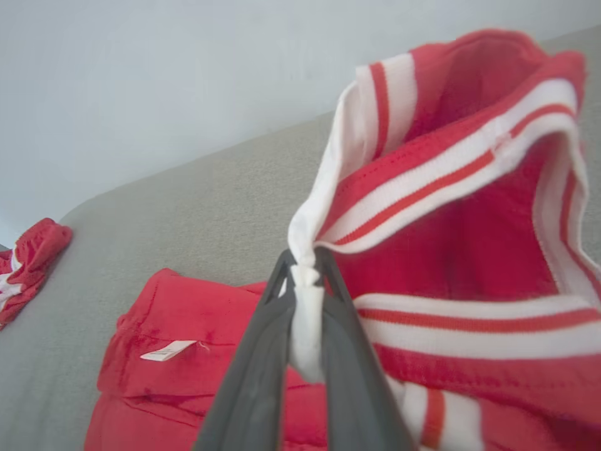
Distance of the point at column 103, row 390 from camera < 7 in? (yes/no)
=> no
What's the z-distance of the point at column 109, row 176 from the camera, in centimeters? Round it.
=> 79 cm
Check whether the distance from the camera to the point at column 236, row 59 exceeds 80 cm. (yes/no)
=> no
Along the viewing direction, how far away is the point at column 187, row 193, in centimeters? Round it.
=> 42 cm
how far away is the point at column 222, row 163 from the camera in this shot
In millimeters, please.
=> 443 mm
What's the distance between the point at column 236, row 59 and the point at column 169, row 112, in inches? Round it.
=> 7 in
